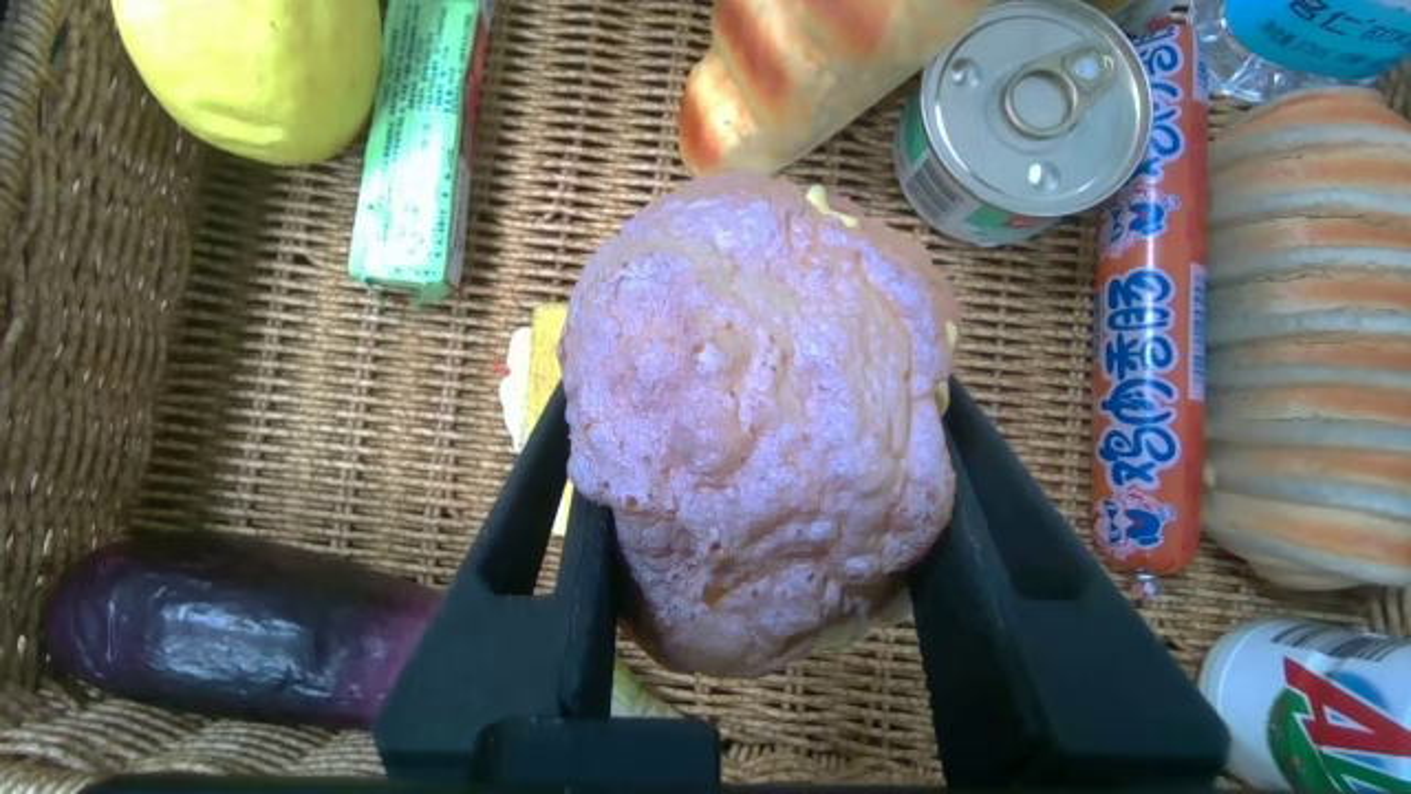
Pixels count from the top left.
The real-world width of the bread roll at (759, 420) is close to 4 cm.
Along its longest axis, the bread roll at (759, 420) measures 6 cm.
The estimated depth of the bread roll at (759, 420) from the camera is 8 cm.
